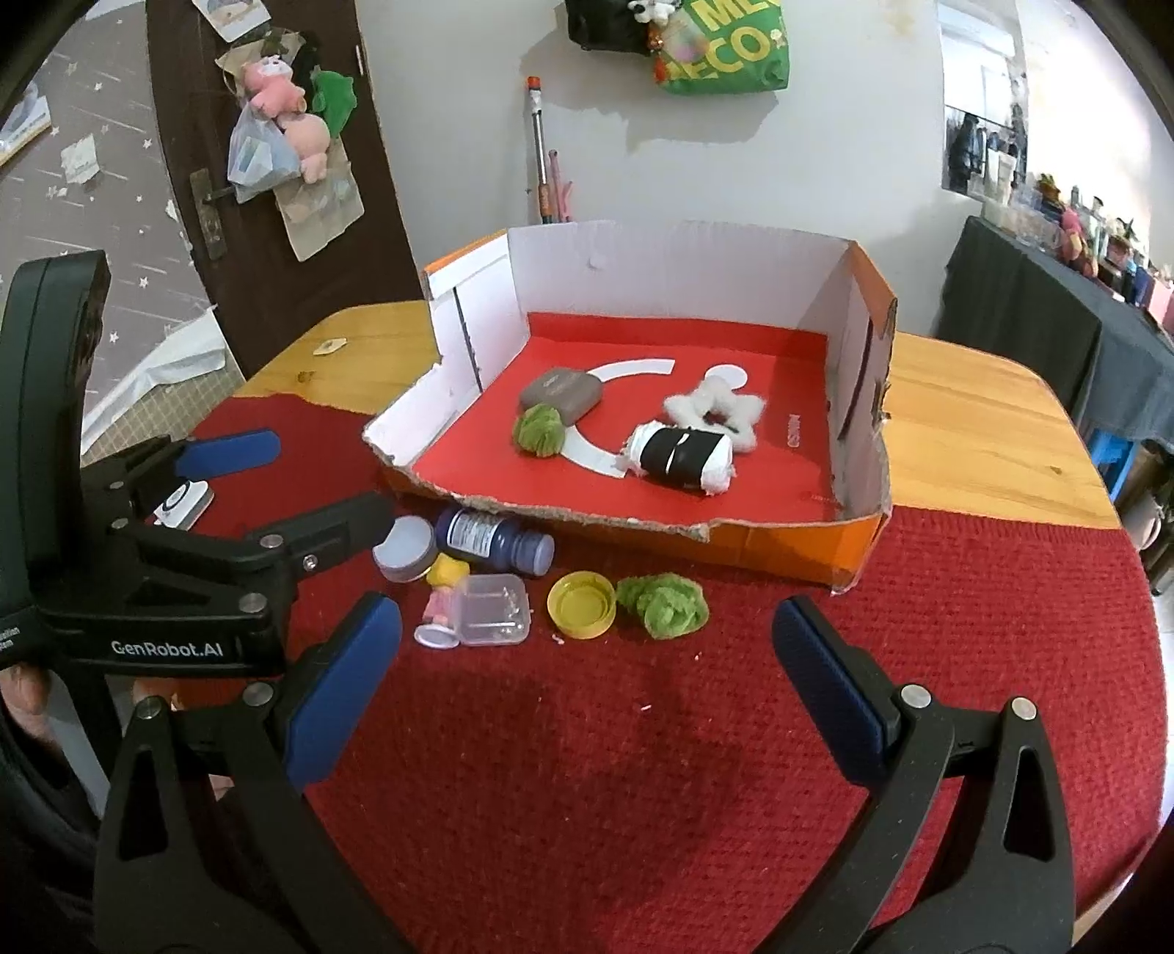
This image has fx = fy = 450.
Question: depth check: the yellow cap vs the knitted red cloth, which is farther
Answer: The yellow cap, it's more distant.

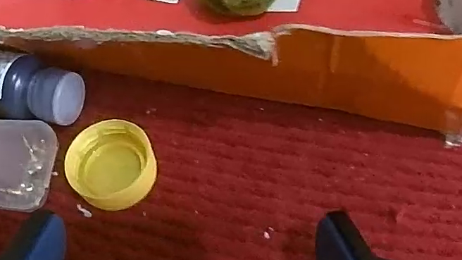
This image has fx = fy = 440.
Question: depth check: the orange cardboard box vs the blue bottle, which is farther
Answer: The blue bottle, it's more distant.

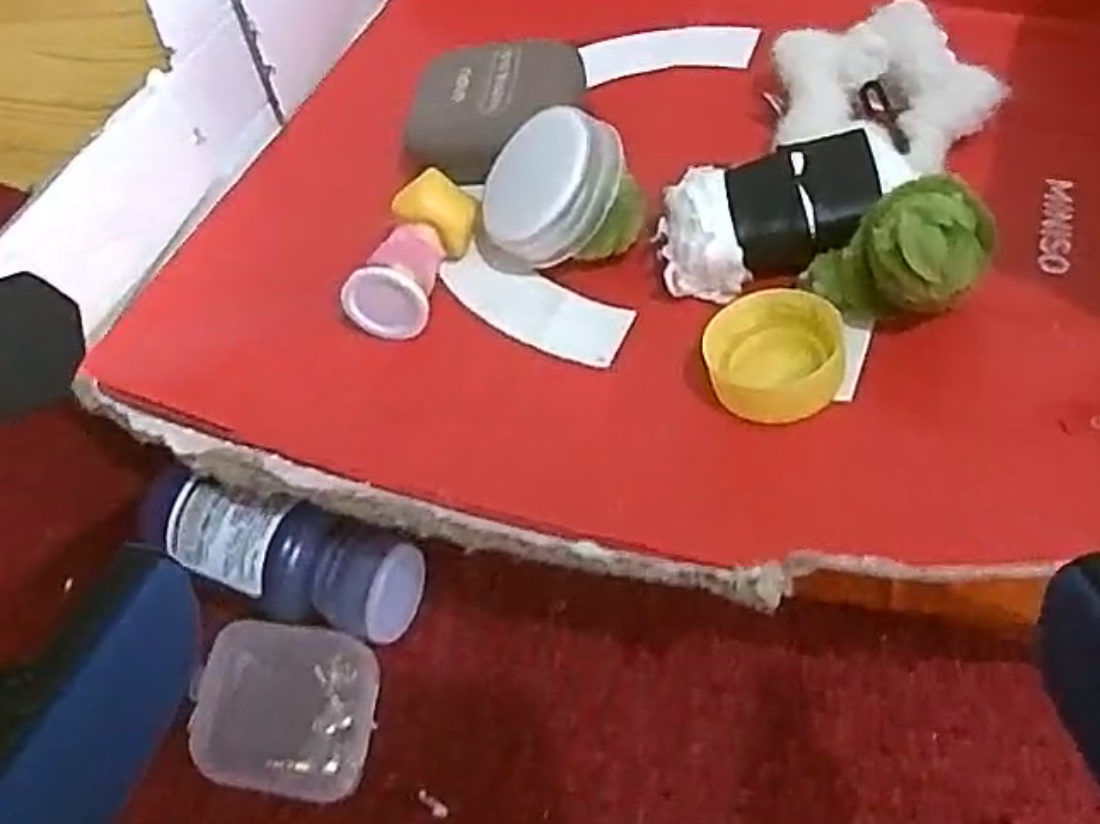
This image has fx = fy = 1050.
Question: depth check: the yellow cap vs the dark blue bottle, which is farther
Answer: The yellow cap, it's more distant.

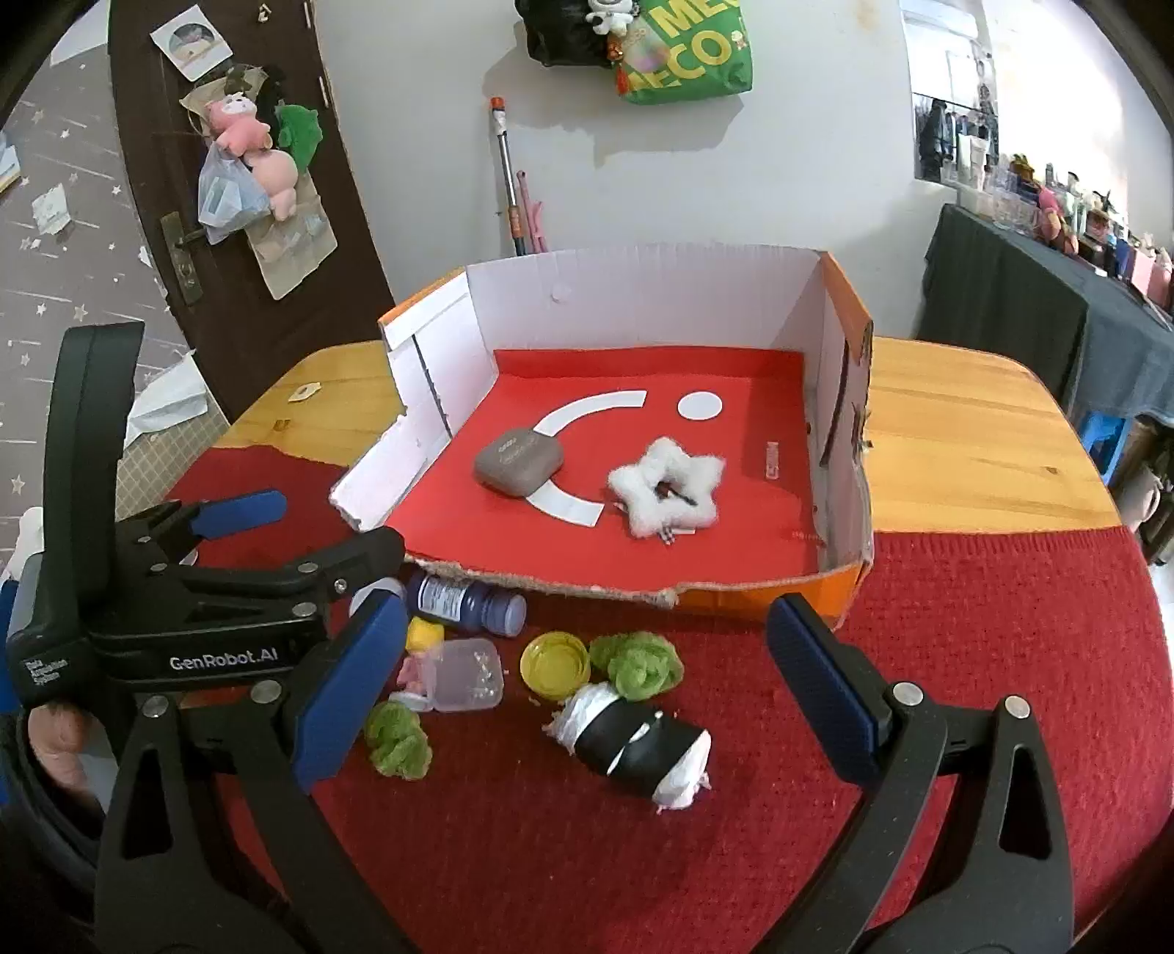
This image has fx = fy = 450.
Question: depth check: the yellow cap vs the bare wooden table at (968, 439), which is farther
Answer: The bare wooden table, it's more distant.

